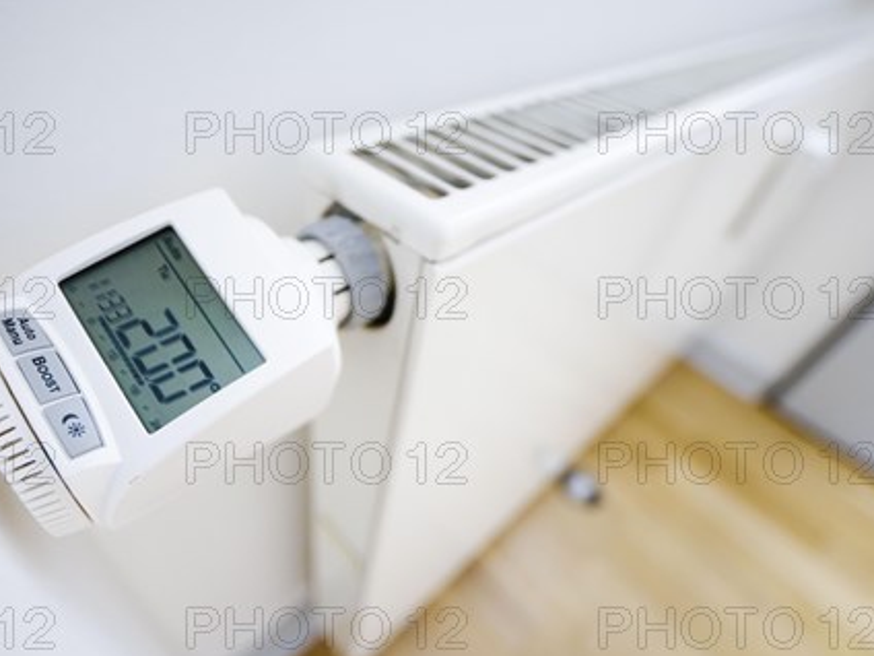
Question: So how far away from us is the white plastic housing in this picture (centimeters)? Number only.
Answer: 11.6

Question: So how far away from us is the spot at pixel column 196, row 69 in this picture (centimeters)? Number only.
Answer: 14.4

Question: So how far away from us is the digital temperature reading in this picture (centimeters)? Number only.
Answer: 12.8

